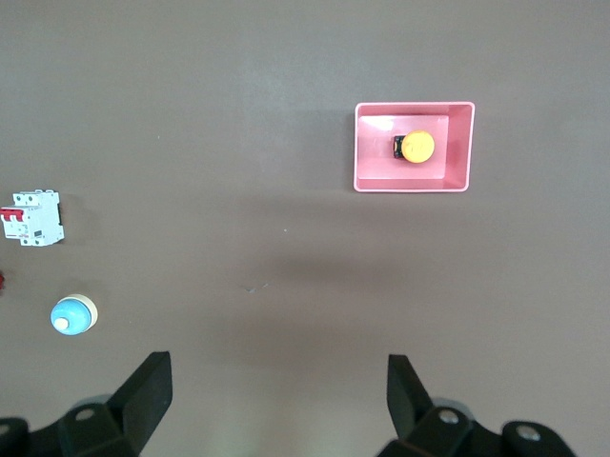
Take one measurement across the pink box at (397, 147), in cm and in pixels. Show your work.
Physical size ~ 15.3 cm
Opposite edges: (355, 147), (471, 147)
Size in pixels = 471 - 355 = 116 px
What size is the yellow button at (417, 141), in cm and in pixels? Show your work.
Physical size ~ 3.9 cm
Opposite edges: (417, 130), (417, 163)
Size in pixels = 163 - 130 = 33 px
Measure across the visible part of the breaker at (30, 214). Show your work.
Physical size ~ 7.7 cm
Opposite edges: (27, 192), (35, 245)
Size in pixels = sqrt((35 - 27)**2 + (245 - 192)**2) = 54 px
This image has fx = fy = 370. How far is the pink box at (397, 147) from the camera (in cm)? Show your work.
Depth = focal length * physical size / size in pixels = 370 * 15.3 / 116 = 48.8 cm
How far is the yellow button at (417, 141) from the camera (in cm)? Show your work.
Depth = focal length * physical size / size in pixels = 370 * 3.9 / 33 = 43.7 cm
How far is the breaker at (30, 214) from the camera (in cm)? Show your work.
Depth = focal length * physical size / size in pixels = 370 * 7.7 / 54 = 52.8 cm
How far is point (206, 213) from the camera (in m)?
0.56
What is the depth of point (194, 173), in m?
0.54
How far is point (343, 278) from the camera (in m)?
0.57
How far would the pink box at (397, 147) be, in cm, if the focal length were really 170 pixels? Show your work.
Depth = focal length * physical size / size in pixels = 170 * 15.3 / 116 = 22.4 cm
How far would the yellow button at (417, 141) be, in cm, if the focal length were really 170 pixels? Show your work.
Depth = focal length * physical size / size in pixels = 170 * 3.9 / 33 = 20.1 cm
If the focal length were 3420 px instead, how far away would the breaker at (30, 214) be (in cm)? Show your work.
Depth = focal length * physical size / size in pixels = 3420 * 7.7 / 54 = 487.7 cm
